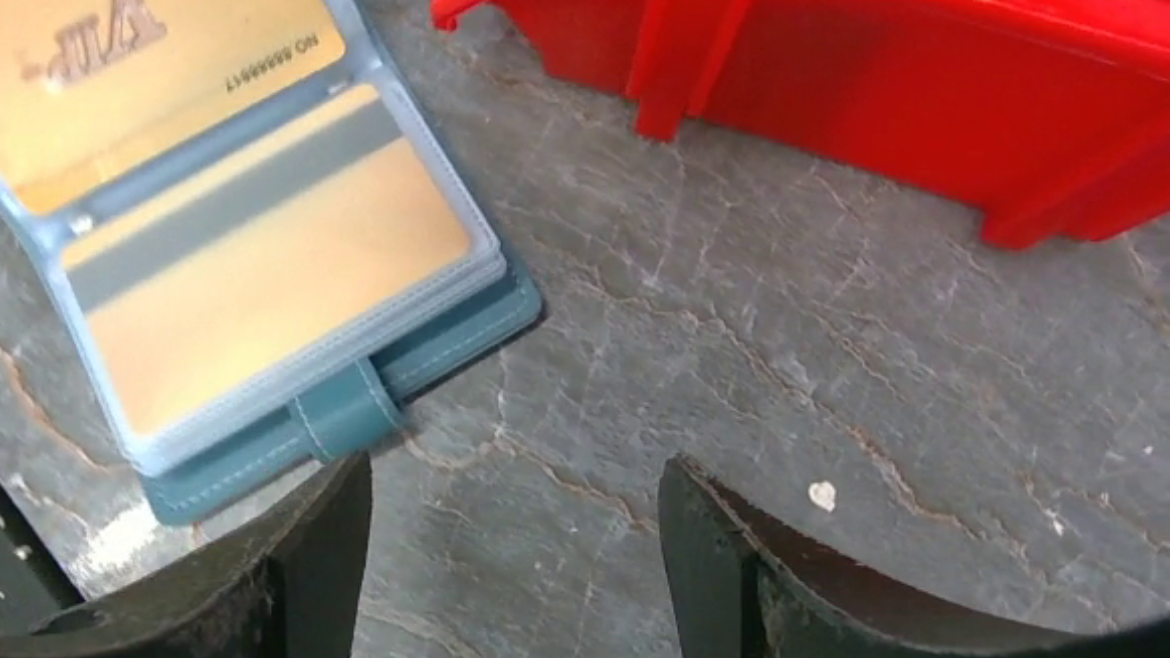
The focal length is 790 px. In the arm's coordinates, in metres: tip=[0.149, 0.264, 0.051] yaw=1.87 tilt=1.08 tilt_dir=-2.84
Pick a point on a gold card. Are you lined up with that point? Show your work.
Gold card: pixel (238, 266)
Going straight down, the gripper lands at: (514, 484)
Error right in the image: about -0.063 m
Error up in the image: about 0.050 m
Image right, in the arm's axes = (cos(yaw), sin(yaw)) = (cos(1.87), sin(1.87)) = (-0.295, 0.956)
Image up, in the arm's axes = (-sin(yaw), cos(yaw)) = (-0.956, -0.295)
Move = error right * image right + error up * image up = -0.063 * (-0.295, 0.956) + 0.050 * (-0.956, -0.295) = (-0.029, -0.075) m
Target = tip + move = (0.149, 0.264) + (-0.029, -0.075) = (0.120, 0.189) m
Length of the move = sqrt((-0.029)^2 + (-0.075)^2) = 0.080 m
Lined up (within 0.02 m)? 0.080 >= 0.02, so no
